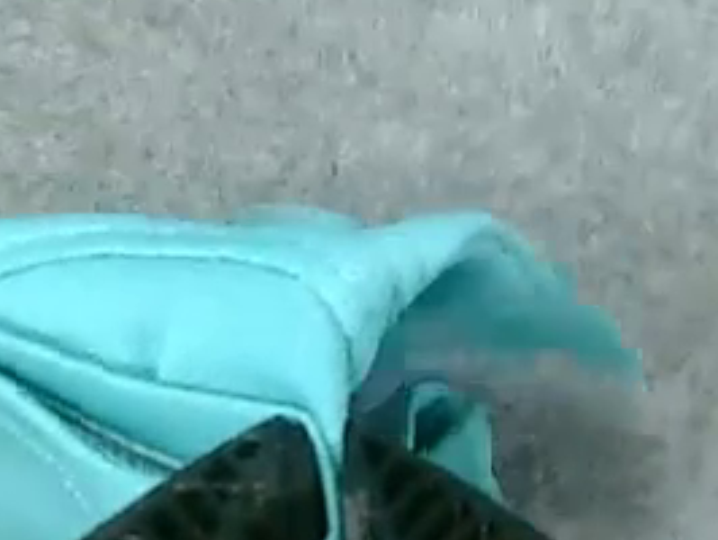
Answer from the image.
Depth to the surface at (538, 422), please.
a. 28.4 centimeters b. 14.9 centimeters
a
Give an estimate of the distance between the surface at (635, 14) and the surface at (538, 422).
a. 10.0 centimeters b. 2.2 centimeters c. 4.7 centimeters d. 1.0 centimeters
a
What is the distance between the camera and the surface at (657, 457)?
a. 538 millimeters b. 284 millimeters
b
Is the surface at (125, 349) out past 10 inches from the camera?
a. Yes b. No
b
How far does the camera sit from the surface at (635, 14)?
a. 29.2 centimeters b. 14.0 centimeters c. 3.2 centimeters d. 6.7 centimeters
a
